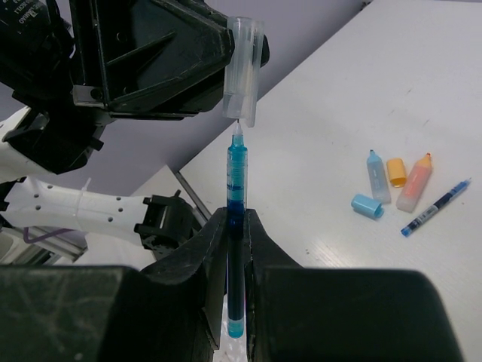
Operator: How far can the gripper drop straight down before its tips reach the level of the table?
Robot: 31.0cm.
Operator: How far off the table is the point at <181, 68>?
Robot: 37.0cm.
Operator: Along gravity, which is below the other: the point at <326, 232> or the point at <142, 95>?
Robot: The point at <326, 232>.
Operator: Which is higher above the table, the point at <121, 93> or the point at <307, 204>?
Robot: The point at <121, 93>.
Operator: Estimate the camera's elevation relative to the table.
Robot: 42.2cm.
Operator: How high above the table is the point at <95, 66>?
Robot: 37.9cm.
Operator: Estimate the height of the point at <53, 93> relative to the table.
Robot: 36.5cm.
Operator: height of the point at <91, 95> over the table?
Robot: 37.3cm.
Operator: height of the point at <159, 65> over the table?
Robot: 37.1cm.
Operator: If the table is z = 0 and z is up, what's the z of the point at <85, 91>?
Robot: 37.6cm.
